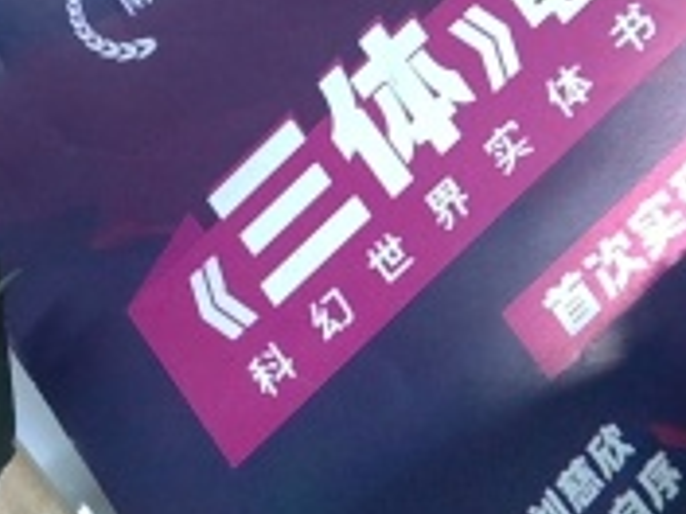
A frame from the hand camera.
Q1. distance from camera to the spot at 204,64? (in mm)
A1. 92 mm

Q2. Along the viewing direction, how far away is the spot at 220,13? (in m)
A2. 0.092 m

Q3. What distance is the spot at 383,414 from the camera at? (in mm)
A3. 90 mm

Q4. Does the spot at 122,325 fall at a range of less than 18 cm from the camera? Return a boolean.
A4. True

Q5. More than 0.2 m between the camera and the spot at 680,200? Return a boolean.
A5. False

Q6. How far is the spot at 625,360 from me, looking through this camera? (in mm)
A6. 93 mm

